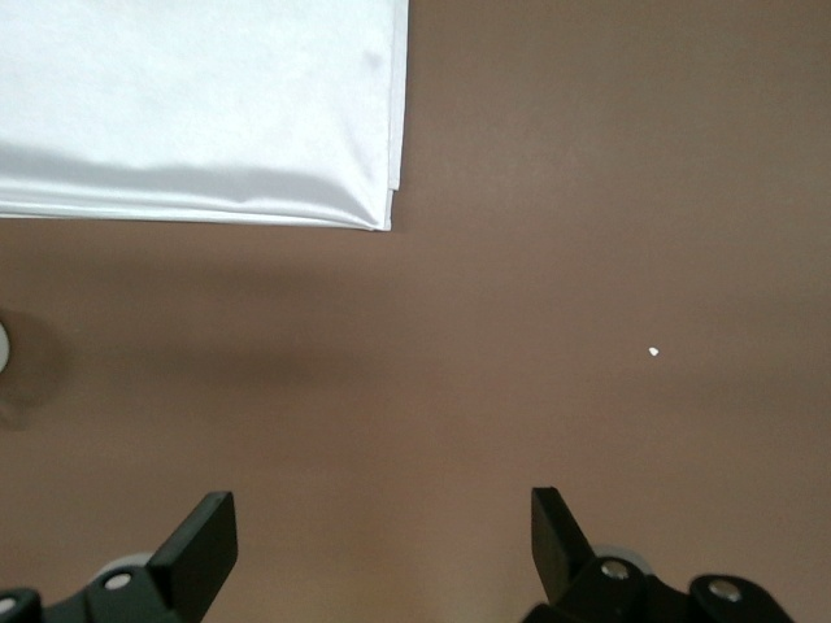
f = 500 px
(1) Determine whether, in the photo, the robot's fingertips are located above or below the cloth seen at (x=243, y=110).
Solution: below
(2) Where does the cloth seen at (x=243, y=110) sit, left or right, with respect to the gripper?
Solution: left
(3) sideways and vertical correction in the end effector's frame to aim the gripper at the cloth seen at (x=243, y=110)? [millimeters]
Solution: 143 left and 207 up
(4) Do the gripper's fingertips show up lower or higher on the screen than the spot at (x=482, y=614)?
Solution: higher
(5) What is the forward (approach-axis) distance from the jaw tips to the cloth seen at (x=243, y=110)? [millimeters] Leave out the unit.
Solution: 310
